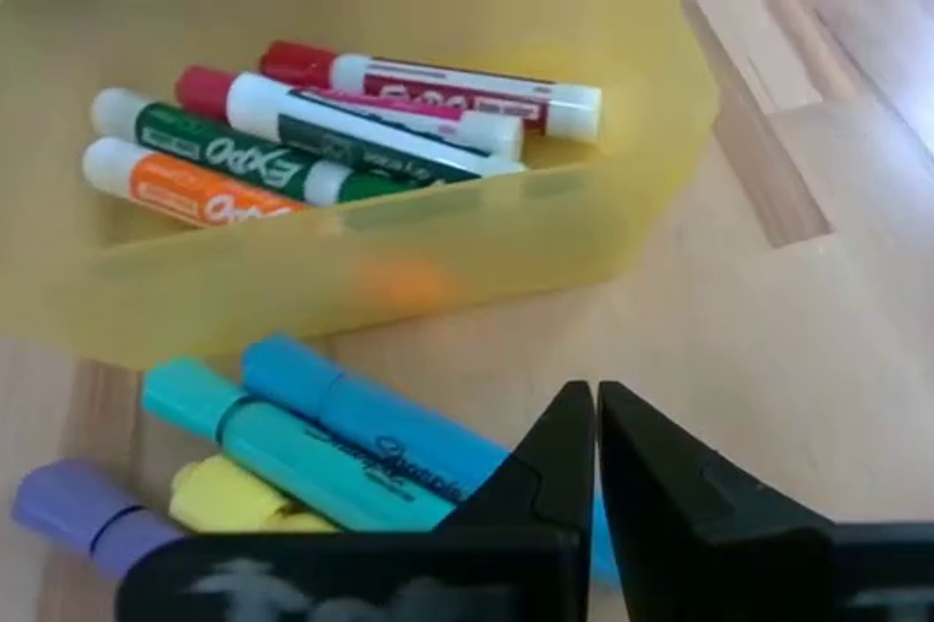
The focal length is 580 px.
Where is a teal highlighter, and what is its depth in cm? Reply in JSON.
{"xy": [301, 460], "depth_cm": 14.4}
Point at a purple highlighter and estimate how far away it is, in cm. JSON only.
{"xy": [75, 506], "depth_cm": 14.4}
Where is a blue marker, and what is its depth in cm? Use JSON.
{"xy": [428, 449], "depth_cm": 14.6}
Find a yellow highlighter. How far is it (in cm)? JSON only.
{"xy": [223, 502], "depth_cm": 14.4}
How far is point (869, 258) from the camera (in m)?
0.186
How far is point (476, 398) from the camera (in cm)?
16.8
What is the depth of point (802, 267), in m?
0.185
